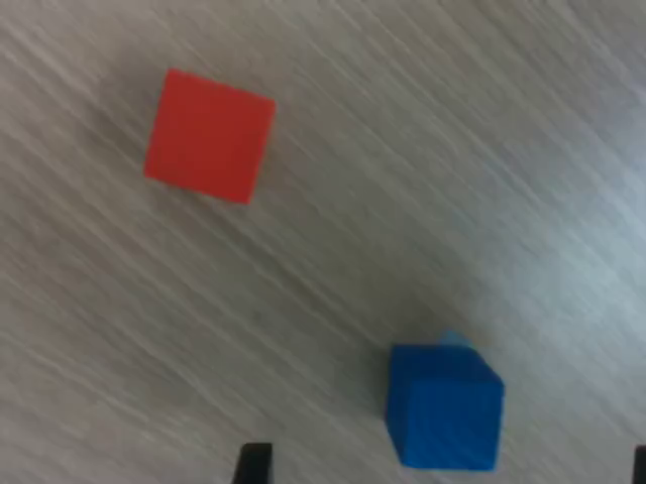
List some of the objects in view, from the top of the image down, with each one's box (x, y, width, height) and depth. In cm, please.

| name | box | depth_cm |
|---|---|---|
| red cube | [144, 69, 132, 135] | 14.2 |
| blue cube | [386, 345, 119, 126] | 16.0 |

